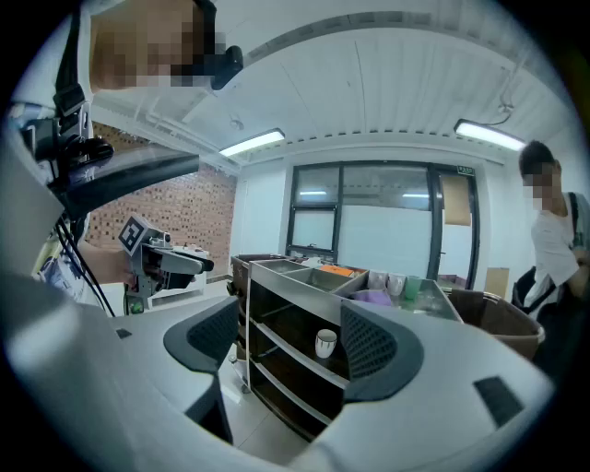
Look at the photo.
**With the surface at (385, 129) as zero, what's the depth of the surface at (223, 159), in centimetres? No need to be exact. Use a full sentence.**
With the surface at (385, 129) set to zero depth, the surface at (223, 159) sits at 90 centimetres.

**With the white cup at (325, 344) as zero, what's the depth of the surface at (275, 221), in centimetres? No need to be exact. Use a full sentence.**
With the white cup at (325, 344) set to zero depth, the surface at (275, 221) sits at 206 centimetres.

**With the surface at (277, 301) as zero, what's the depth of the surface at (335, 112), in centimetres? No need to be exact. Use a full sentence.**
With the surface at (277, 301) set to zero depth, the surface at (335, 112) sits at 66 centimetres.

